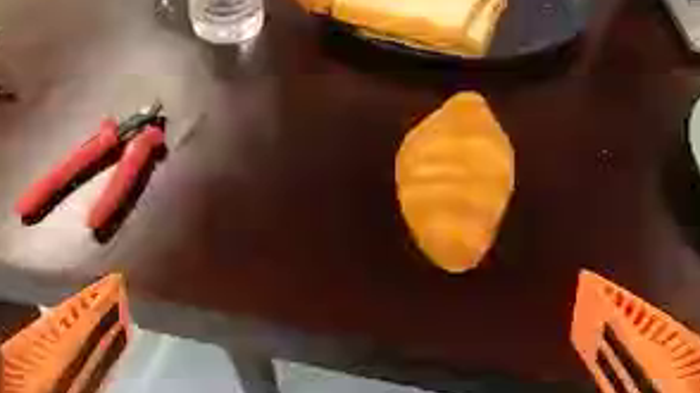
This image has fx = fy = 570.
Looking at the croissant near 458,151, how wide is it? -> 7 cm
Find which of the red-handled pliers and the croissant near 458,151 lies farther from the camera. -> the red-handled pliers
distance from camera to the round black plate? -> 50 cm
